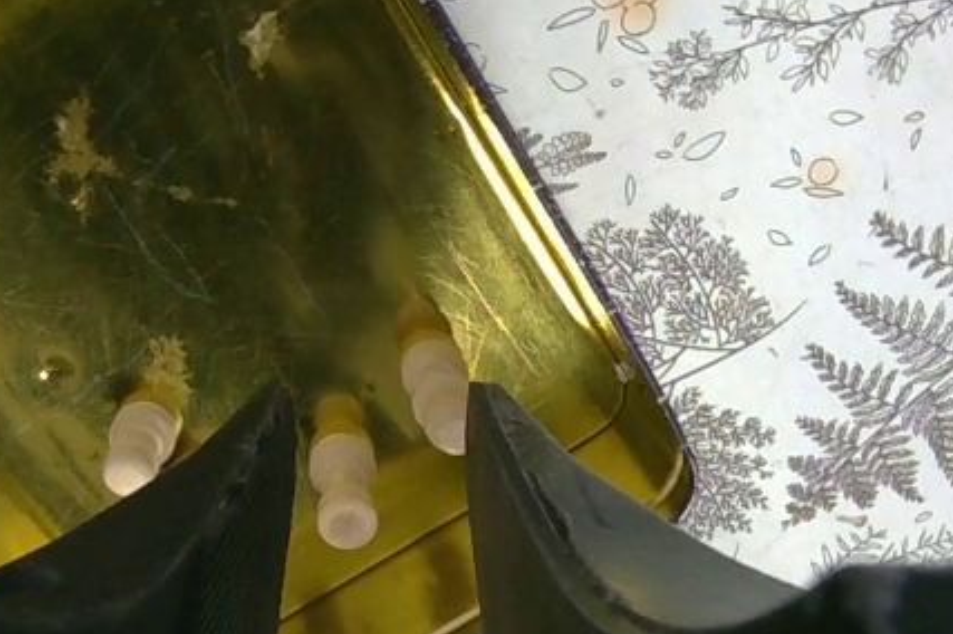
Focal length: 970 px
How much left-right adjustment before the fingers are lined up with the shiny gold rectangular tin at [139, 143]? Close to 2.2 inches to the left.
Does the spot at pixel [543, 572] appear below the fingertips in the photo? Yes.
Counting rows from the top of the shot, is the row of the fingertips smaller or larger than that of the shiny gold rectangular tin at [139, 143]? The row number is larger for the fingertips.
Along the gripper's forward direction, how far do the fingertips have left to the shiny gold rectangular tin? 3.4 inches from the fingertips.
